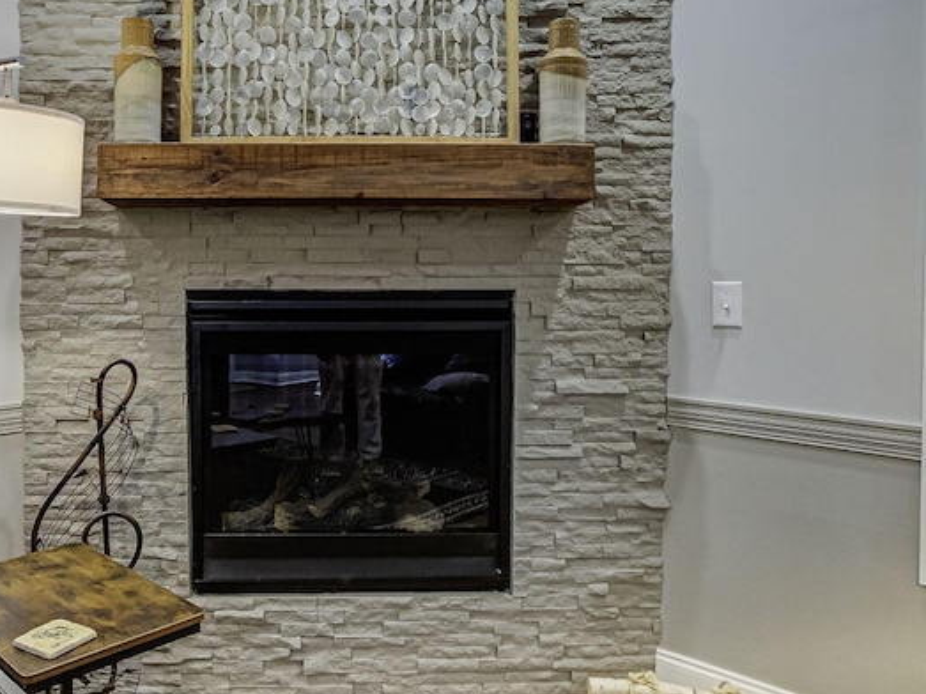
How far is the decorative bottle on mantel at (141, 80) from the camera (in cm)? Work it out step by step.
Edges: (140, 16), (137, 144)
Real size ≈ 34.7 cm
Size in pixels = √((140 − 137)² + (144 − 16)²) = 128 px
Focal length ≈ 790 px
Depth = focal length × real size / size in pixels = 790 × 34.7 / 128 = 214.2 cm
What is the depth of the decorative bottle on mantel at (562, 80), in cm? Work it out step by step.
Edges: (562, 17), (562, 144)
Real size ≈ 34.3 cm
Size in pixels = 144 − 17 = 127 px
Depth = focal length × real size / size in pixels = 790 × 34.3 / 127 = 213.4 cm
